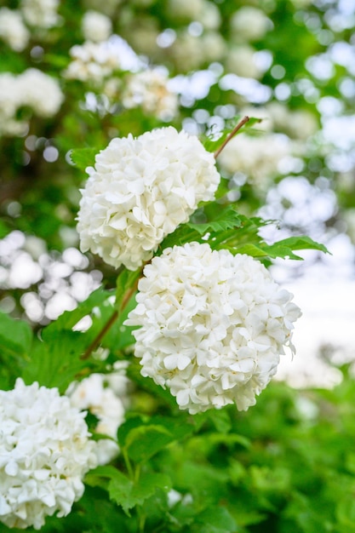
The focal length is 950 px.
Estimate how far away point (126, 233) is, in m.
0.392
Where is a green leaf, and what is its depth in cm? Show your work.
Pixel: (128, 487)
Endpoints: (85, 481), (168, 490)
Size in pixels = √((168 - 85)² + (490 - 481)²) = 83 px
Physical size ≈ 3.7 cm
Depth = focal length · physical size / size in pixels = 950 · 3.7 / 83 = 42.3 cm
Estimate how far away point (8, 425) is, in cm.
40.3
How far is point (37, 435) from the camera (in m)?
0.404
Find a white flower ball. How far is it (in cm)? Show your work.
Pixel: (210, 326)
Endpoints: (164, 251), (254, 403)
Size in pixels = √((254 - 164)² + (403 - 251)²) = 177 px
Physical size ≈ 6.9 cm
Depth = focal length · physical size / size in pixels = 950 · 6.9 / 177 = 37.0 cm
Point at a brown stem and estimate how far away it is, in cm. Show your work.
Pixel: (110, 321)
Endpoints: (83, 359), (139, 277)
Size in pixels = √((139 - 83)² + (359 - 277)²) = 99 px
Physical size ≈ 4.9 cm
Depth = focal length · physical size / size in pixels = 950 · 4.9 / 99 = 47.0 cm
